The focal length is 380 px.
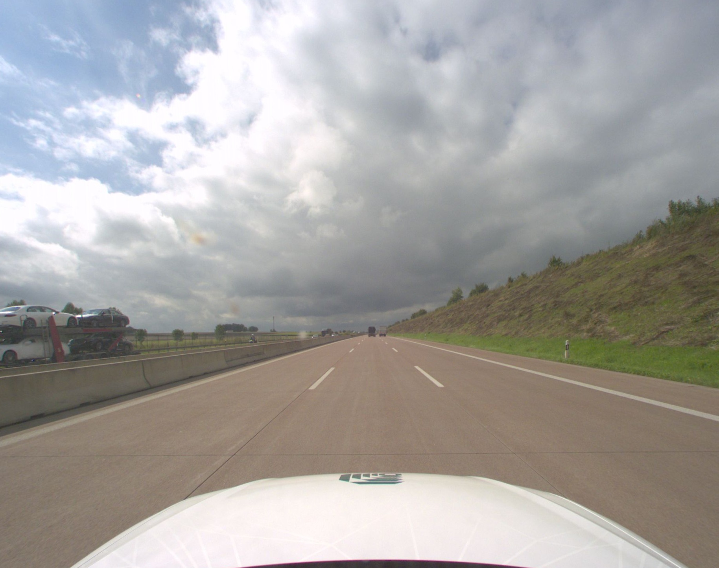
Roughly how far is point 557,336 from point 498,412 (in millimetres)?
24459

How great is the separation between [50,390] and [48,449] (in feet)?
10.5

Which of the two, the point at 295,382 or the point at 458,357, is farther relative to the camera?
the point at 458,357

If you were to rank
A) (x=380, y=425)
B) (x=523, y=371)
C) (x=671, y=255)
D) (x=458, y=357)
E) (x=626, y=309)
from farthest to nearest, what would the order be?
(x=671, y=255)
(x=626, y=309)
(x=458, y=357)
(x=523, y=371)
(x=380, y=425)

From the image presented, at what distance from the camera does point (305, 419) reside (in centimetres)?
635

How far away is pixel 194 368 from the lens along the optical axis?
1349cm

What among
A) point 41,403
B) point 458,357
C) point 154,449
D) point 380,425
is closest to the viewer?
point 154,449

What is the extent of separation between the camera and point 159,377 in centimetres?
1119

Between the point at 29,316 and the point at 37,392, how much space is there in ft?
61.4

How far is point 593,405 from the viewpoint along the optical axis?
7.21 meters

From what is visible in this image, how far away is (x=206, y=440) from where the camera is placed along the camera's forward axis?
17.4ft

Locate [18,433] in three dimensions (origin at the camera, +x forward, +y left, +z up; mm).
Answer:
(5880, 5381, -2341)

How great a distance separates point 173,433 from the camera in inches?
226

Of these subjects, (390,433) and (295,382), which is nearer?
(390,433)

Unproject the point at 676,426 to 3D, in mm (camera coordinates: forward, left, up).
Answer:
(5604, -4905, -2173)

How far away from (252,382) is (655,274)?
2820 centimetres

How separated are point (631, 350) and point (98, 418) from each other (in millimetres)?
21528

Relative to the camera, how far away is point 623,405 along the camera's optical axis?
23.5 feet

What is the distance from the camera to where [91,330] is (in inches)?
986

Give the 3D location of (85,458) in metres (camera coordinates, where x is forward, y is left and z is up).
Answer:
(4.59, 3.42, -2.15)

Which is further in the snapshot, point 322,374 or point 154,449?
point 322,374

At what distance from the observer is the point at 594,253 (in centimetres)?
4518

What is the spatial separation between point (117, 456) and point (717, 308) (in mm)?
22215
